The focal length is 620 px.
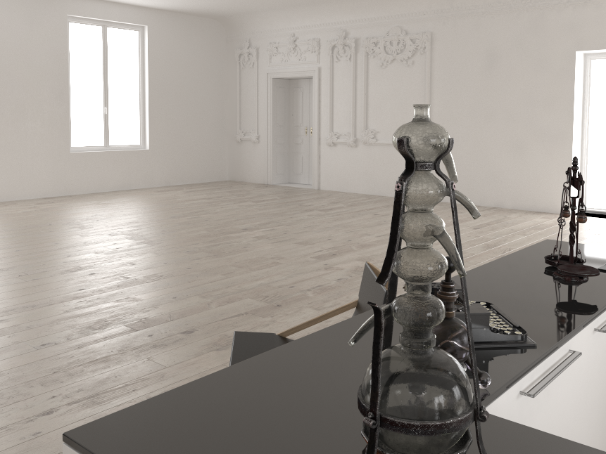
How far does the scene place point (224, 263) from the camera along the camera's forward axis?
21.6 ft

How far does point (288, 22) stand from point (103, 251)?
7.84 metres

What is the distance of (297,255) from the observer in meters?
6.94

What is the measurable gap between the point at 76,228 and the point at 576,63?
7.87 meters

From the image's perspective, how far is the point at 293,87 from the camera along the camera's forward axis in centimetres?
1412

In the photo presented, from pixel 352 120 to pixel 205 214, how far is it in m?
4.10

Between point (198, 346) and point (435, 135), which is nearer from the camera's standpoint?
point (435, 135)

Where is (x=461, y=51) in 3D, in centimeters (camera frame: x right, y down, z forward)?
(280, -309, 1066)

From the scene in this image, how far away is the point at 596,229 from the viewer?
8.57m

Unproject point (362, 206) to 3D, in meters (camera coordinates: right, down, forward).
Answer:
(1.02, -0.35, 10.67)

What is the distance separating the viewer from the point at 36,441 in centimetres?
306

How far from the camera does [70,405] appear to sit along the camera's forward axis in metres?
3.41

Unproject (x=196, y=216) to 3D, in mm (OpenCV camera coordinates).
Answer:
(-1641, -175, 9649)

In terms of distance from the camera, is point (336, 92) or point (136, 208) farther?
point (336, 92)

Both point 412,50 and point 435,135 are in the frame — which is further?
point 412,50

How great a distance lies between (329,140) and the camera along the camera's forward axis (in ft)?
42.0

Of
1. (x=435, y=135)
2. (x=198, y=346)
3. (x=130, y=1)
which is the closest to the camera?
(x=435, y=135)

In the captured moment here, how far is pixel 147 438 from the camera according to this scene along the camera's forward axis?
127 cm

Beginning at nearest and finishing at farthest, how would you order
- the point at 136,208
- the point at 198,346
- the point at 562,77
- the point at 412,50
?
the point at 198,346
the point at 562,77
the point at 136,208
the point at 412,50

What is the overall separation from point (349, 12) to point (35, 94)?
6.14 meters

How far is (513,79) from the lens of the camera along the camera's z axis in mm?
10123

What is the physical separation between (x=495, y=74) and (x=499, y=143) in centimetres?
118

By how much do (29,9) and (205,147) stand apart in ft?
15.8
